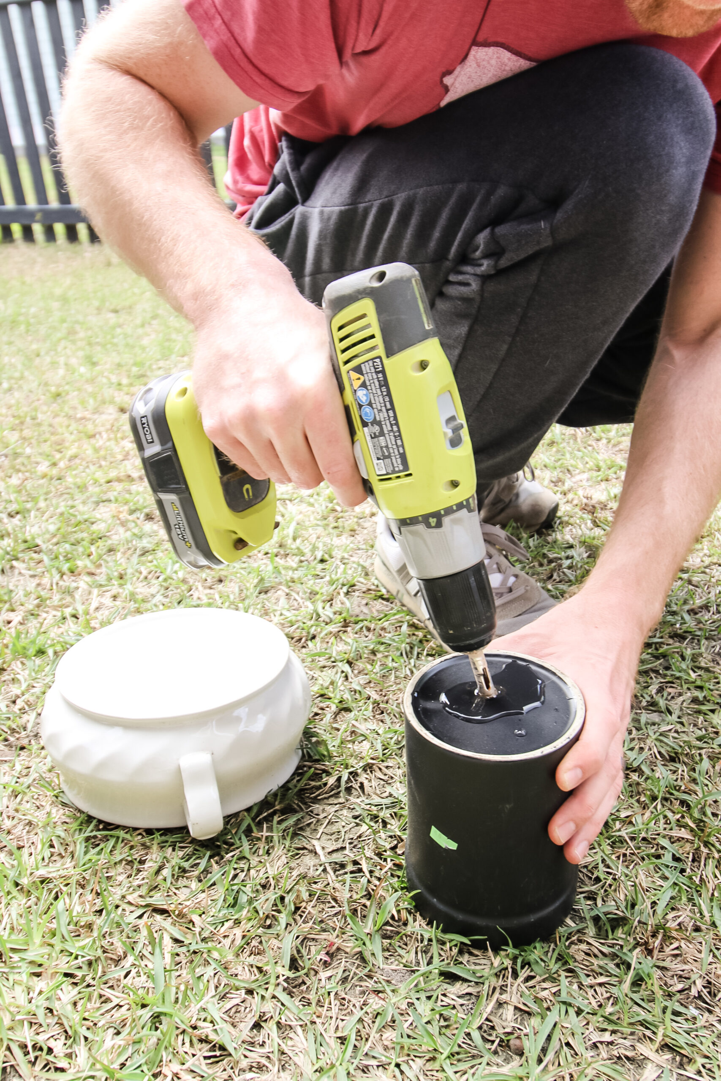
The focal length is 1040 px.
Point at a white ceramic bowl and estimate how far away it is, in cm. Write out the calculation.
Position in the image: (176, 718)
Edge pixels: (47, 748), (308, 688)
Span in pixels = √((308 − 47)² + (748 − 688)²) = 268 px
True span ≈ 17.5 cm
Depth = focal length × true span / span in pixels = 1040 × 17.5 / 268 = 67.9 cm
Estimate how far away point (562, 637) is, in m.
0.659
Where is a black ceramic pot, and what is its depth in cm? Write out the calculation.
Position in the image: (488, 799)
Edge pixels: (488, 654), (492, 946)
Span in pixels = √((492 − 488)² + (946 − 654)²) = 292 px
True span ≈ 16.4 cm
Depth = focal length × true span / span in pixels = 1040 × 16.4 / 292 = 58.4 cm
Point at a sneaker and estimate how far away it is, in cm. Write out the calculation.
Position in the image: (501, 575)
Edge pixels: (375, 562), (555, 601)
Span in pixels = √((555 − 375)² + (601 − 562)²) = 184 px
True span ≈ 15.8 cm
Depth = focal length × true span / span in pixels = 1040 × 15.8 / 184 = 89.3 cm
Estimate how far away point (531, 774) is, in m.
0.552
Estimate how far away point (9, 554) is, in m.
1.025
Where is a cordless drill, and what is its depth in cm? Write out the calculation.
Position in the image: (383, 451)
Edge pixels: (136, 396), (474, 493)
Span in pixels = √((474 − 136)² + (493 − 396)²) = 352 px
True span ≈ 19.7 cm
Depth = focal length × true span / span in pixels = 1040 × 19.7 / 352 = 58.2 cm
